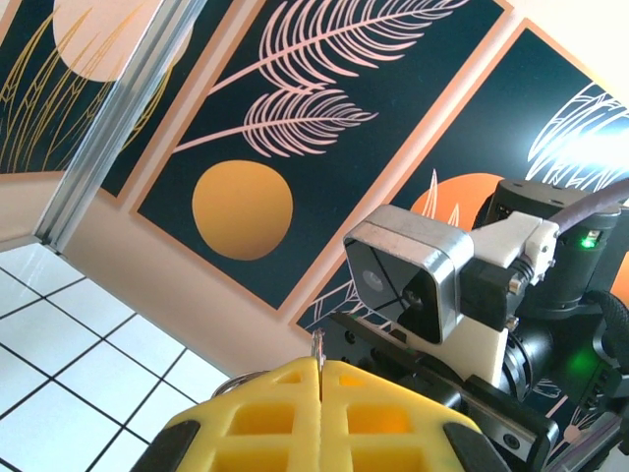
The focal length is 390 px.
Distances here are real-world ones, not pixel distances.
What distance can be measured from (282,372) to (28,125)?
58.8 cm

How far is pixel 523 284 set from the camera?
0.12m

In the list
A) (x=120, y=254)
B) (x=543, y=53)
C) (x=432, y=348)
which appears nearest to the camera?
(x=432, y=348)

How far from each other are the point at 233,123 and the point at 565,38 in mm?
533

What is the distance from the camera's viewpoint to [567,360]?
22.5 centimetres

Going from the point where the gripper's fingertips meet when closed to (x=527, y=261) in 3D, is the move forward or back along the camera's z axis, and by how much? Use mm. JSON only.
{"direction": "forward", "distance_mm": 38}

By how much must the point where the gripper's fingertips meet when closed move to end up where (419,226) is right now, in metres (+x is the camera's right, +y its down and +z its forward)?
(0.036, -0.038, 0.044)

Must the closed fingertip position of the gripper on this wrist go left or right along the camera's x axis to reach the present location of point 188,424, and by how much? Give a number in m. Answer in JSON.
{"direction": "left", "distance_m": 0.022}

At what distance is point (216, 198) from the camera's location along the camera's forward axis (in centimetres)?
67.8

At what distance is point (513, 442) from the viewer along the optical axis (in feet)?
0.47

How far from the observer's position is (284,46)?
2.022 feet

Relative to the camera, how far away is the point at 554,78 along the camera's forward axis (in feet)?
1.96

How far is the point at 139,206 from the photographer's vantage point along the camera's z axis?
27.17 inches

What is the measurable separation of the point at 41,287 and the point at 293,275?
38.4 cm

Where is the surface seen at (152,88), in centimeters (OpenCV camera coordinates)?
(-26.4, -24.6, 63.7)

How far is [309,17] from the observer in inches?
23.78

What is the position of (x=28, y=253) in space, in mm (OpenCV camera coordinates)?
(-438, 23, 594)

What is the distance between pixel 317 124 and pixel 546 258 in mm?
542

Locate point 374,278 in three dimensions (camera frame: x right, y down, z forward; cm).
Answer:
(2.4, 1.6, 14.9)

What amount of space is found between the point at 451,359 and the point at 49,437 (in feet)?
1.41

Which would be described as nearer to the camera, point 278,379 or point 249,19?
point 278,379

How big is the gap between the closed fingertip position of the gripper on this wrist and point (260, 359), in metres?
0.68

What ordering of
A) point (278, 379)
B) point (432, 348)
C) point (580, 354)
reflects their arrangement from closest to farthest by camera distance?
point (278, 379), point (432, 348), point (580, 354)

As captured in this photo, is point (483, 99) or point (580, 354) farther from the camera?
point (483, 99)

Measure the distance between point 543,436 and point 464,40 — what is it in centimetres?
61.2

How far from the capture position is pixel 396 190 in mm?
654

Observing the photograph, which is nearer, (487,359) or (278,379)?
(278,379)
